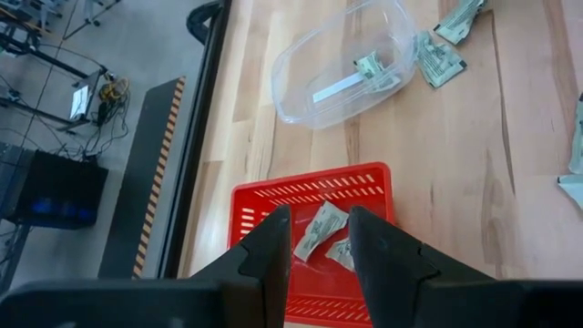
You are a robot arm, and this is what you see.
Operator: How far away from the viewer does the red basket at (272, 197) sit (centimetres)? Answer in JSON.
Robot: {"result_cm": 29.0}
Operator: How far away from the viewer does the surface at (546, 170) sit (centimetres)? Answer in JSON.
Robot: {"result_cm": 20.6}
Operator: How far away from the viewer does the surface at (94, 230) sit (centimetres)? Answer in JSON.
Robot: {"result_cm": 206.4}
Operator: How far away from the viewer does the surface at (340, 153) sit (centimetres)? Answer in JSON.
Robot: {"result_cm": 29.9}
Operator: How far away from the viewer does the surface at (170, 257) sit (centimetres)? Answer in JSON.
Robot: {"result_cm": 37.0}
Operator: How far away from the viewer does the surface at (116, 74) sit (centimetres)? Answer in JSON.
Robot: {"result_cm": 268.1}
